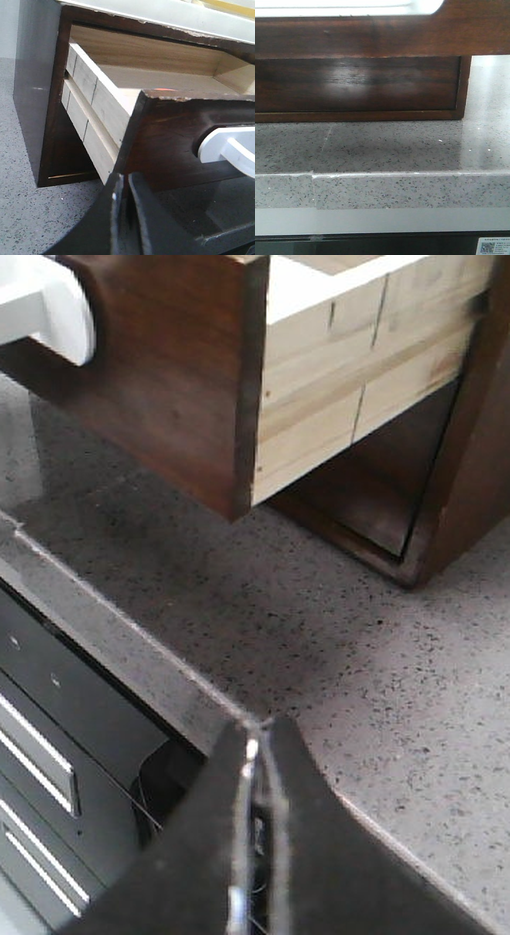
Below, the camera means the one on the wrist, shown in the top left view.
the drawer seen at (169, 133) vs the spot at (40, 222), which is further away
Looks like the spot at (40, 222).
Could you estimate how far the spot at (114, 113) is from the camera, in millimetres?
The spot at (114, 113) sits about 167 mm away.
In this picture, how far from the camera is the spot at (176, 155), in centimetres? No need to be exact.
Looks like 18 cm.
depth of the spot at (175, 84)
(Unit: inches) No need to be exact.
It's 15 in away.
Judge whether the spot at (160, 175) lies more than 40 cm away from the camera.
No
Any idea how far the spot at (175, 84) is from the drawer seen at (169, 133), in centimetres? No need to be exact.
My estimate is 24 cm.
